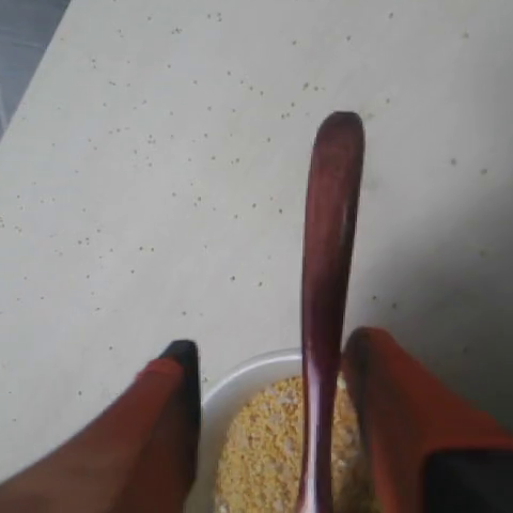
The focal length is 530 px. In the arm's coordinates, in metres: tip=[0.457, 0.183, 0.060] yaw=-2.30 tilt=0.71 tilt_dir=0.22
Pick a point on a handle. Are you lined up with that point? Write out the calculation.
Handle: pixel (329, 247)
Going straight down, the gripper lands at: (310, 371)
Error right in the image ≈ 0.006 m
Error up in the image ≈ 0.031 m
Image right, in the arm's axes = (cos(yaw), sin(yaw)) = (cos(-2.30), sin(-2.30)) = (-0.666, -0.746)
Image up, in the arm's axes = (-sin(yaw), cos(yaw)) = (0.746, -0.666)
Move = error right × image right + error up × image up = 0.006 × (-0.666, -0.746) + 0.031 × (0.746, -0.666) = (0.019, -0.025) m
New position = tip + move = (0.457, 0.183) + (0.019, -0.025) = (0.476, 0.158) m
Length of the move = √(0.019² + (-0.025)²) = 0.031 m
Lined up (within 0.02 m)? 0.031 ≥ 0.02, so no
